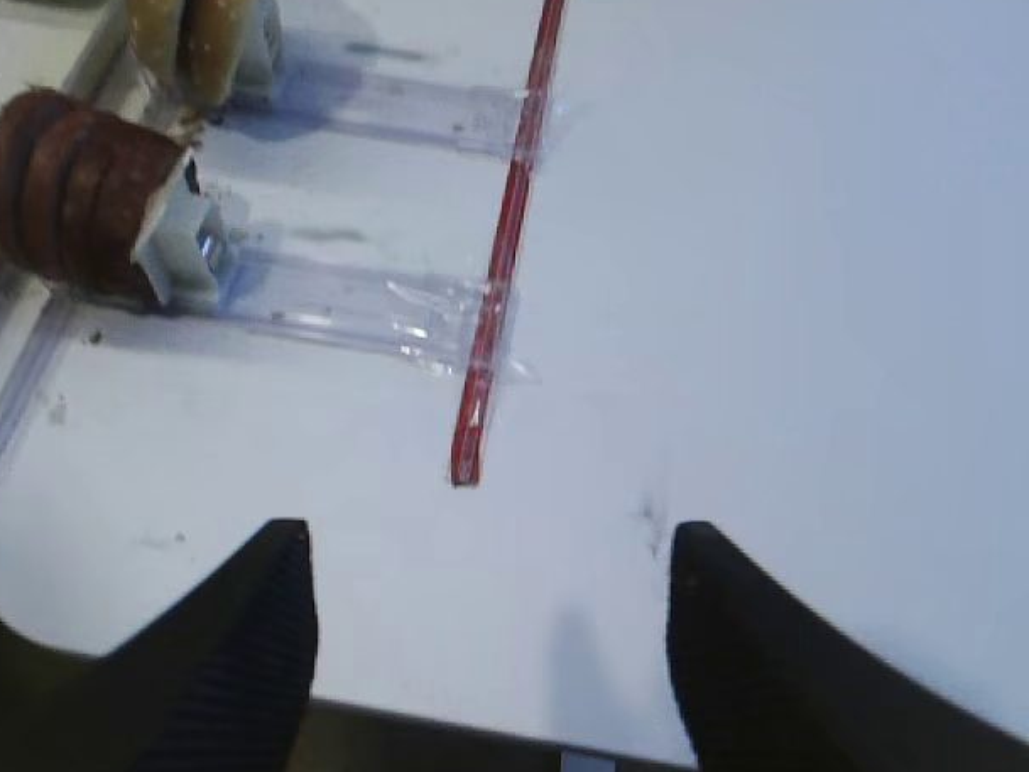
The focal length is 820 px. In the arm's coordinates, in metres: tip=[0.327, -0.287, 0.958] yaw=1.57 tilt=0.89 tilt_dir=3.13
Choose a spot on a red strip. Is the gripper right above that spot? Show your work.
Red strip: at (467, 445)
Spot straight below the gripper: (481, 716)
Error right in the picture: about -0.005 m
Error up in the picture: about 0.092 m
Picture right, in the arm's axes = (cos(yaw), sin(yaw)) = (cos(1.57), sin(1.57)) = (0.001, 1.000)
Picture up, in the arm's axes = (-sin(yaw), cos(yaw)) = (-1.000, 0.001)
Move = error right * picture right + error up * picture up = -0.005 * (0.001, 1.000) + 0.092 * (-1.000, 0.001) = (-0.092, -0.005) m
Target = tip + move = (0.327, -0.287) + (-0.092, -0.005) = (0.235, -0.292) m
Distance to move = sqrt((-0.092)^2 + (-0.005)^2) = 0.092 m
Lined up (within 0.02 m)? 0.092 >= 0.02, so no
